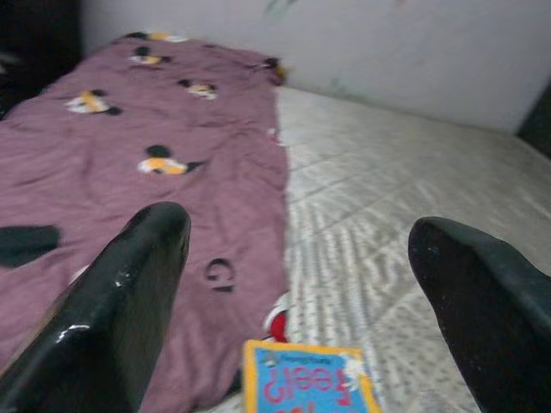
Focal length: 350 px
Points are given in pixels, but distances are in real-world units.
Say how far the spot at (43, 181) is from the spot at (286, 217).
43.2 cm or so.
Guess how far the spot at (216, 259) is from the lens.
Around 52.1 cm.
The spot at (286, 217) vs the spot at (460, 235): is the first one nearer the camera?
no
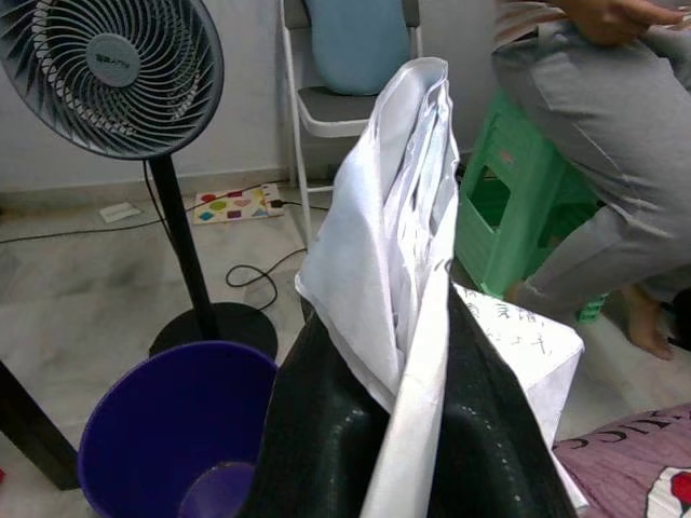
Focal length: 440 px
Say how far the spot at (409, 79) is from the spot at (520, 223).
91.7 cm or so.
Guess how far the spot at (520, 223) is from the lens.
Around 94.0 cm.
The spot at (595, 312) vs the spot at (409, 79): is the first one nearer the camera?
no
